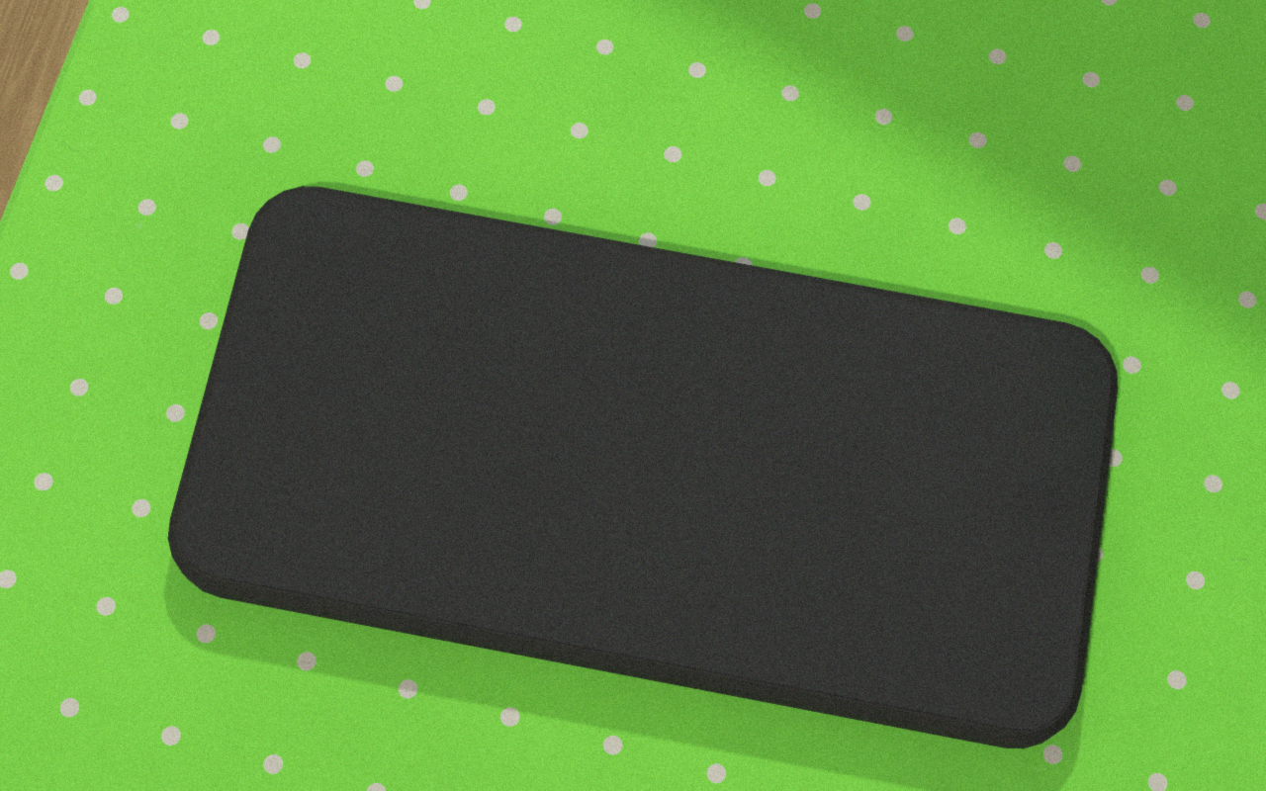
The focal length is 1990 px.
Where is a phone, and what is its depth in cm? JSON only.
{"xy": [654, 466], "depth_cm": 31.3}
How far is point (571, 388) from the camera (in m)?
0.317
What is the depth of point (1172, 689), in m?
0.312
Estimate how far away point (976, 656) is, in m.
0.305
